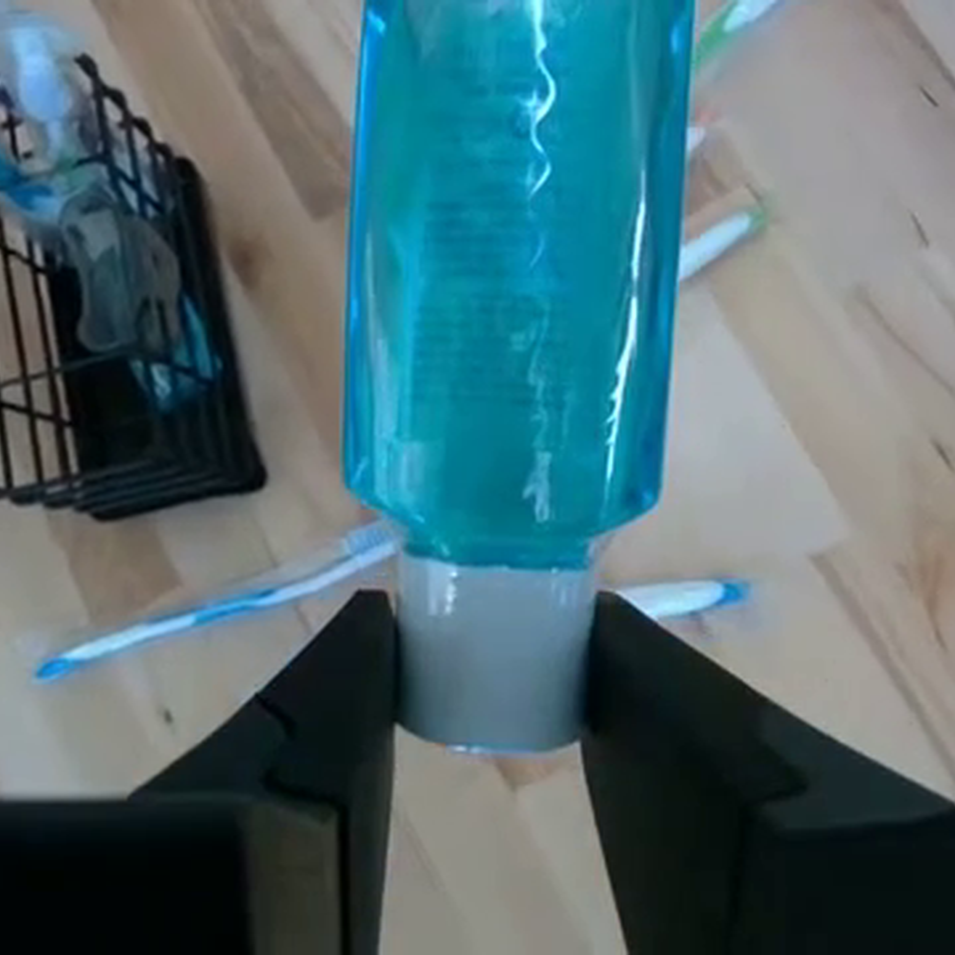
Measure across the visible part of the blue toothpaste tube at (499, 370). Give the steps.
Real size ~ 3.4 cm
Edge pixels: (347, 362), (667, 380)
Size in pixels = sqrt((667 - 347)**2 + (380 - 362)**2) = 321 px
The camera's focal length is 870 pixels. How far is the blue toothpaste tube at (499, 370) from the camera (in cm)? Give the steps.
Depth = focal length * real size / size in pixels = 870 * 3.4 / 321 = 9.2 cm
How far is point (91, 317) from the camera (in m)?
0.312
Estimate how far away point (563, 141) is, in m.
0.086
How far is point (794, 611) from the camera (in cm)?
34.7
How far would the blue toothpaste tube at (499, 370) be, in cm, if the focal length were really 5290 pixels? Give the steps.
Depth = focal length * real size / size in pixels = 5290 * 3.4 / 321 = 56.0 cm
